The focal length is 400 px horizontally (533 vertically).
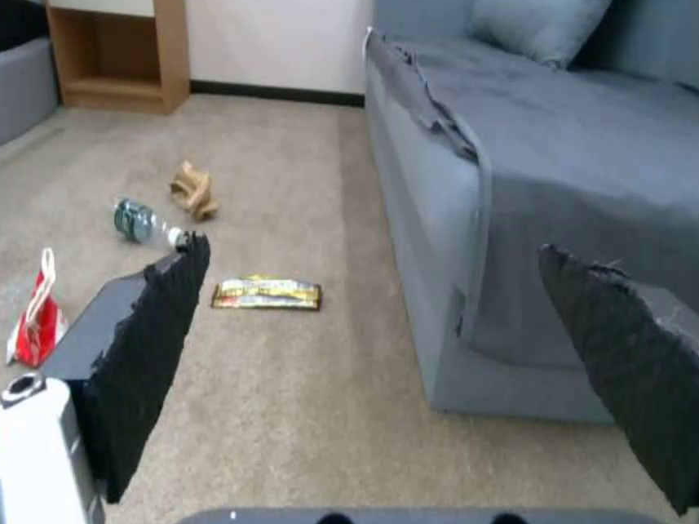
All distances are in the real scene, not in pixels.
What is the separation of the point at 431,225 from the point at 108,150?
1.131 m

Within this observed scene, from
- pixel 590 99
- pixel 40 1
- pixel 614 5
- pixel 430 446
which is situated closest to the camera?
pixel 430 446

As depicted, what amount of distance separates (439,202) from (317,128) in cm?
115.7

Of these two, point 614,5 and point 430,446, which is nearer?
point 430,446

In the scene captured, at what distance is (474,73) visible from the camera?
85.5 centimetres

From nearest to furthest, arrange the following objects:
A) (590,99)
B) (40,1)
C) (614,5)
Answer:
1. (590,99)
2. (614,5)
3. (40,1)

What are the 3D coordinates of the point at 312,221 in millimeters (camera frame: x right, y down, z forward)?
(-95, -78, 1023)

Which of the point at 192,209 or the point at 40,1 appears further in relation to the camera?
the point at 40,1

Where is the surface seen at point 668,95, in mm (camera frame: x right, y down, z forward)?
(715, -281, 896)

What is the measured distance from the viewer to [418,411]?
61.8cm

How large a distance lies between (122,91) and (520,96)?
145.4 cm

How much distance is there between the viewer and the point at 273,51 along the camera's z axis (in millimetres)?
1778

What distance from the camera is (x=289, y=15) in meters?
1.731

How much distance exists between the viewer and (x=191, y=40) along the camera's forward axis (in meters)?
1.744

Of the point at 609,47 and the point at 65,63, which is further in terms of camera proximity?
the point at 65,63

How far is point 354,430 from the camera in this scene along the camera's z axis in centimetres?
58.0

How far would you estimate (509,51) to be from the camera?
1.259 m

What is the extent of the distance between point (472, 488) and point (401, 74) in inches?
24.40

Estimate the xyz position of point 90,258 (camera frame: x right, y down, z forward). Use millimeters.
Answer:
(-541, -6, 810)

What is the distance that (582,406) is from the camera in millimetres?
599

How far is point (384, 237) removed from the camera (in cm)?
100.2

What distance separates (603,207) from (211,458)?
1.728 feet

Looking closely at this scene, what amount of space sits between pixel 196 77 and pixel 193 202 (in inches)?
42.58
